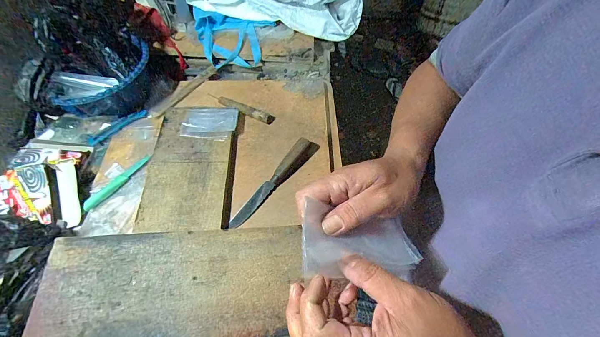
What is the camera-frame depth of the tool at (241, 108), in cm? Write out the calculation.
Edge pixels: (208, 93), (273, 121)
Actual size across the line of sight: about 17.2 cm
Apparent size = sqrt((273 - 208)^2 + (121 - 93)^2) = 71 px
Focal length: about 280 px
Distance from the camera = focal length * actual size / apparent size = 280 * 17.2 / 71 = 67.8 cm
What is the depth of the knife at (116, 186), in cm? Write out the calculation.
Edge pixels: (82, 208), (151, 158)
Actual size across the line of sight: about 17.6 cm
Apparent size = sqrt((151 - 82)^2 + (208 - 158)^2) = 85 px
Distance from the camera = focal length * actual size / apparent size = 280 * 17.6 / 85 = 58.0 cm
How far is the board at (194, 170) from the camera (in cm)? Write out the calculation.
Edge pixels: (187, 107), (187, 231)
Actual size across the line of sight: about 26.5 cm
Apparent size = 231 - 107 = 124 px
Distance from the camera = focal length * actual size / apparent size = 280 * 26.5 / 124 = 59.8 cm
